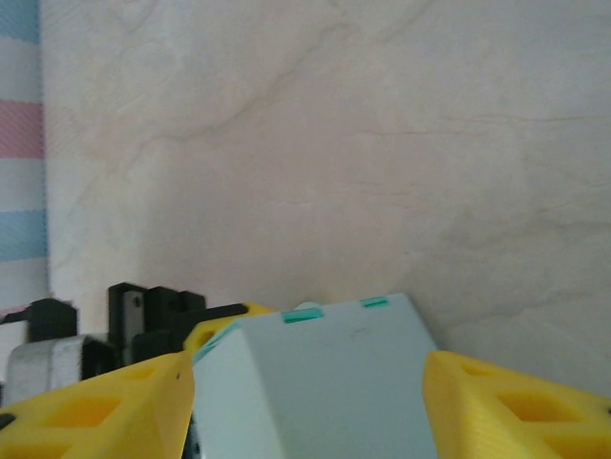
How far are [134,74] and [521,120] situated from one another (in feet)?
1.118

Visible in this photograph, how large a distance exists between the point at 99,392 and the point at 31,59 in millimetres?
679

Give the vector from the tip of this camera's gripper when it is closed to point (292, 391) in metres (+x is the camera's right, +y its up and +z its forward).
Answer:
(-0.004, -0.016, 0.026)

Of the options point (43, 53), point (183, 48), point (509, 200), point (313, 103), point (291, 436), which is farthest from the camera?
point (43, 53)

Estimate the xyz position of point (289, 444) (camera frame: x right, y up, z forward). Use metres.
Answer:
(-0.003, -0.062, 0.108)

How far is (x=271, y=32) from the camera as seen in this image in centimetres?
23.7

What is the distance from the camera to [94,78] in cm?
41.8

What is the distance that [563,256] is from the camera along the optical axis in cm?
14.8

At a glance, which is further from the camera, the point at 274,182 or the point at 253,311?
the point at 274,182

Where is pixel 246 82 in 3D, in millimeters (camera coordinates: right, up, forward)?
(-37, 101, 257)

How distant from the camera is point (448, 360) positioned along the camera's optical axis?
0.082 meters

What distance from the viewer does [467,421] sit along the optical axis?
70 millimetres

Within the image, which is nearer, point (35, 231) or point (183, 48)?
point (183, 48)

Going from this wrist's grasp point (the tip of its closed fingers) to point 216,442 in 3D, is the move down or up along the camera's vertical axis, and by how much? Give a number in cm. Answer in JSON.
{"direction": "down", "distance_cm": 4.2}

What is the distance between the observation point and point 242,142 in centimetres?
26.7

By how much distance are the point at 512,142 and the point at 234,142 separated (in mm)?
182

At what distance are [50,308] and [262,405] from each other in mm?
89

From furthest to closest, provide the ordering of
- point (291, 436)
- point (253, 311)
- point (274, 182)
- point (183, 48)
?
point (183, 48)
point (274, 182)
point (253, 311)
point (291, 436)

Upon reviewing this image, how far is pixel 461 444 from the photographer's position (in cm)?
7.3

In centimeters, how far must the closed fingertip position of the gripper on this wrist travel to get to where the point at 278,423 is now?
3.0

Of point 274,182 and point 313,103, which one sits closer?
point 313,103

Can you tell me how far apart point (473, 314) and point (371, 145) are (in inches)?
3.84

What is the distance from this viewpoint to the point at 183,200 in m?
0.326

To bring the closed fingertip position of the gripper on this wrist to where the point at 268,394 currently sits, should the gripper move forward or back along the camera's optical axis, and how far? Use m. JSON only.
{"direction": "forward", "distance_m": 0.023}

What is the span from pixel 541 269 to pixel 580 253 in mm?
15

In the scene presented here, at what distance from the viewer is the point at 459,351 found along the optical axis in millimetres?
181

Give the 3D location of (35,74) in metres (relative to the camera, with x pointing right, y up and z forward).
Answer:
(-0.408, 0.241, 0.571)
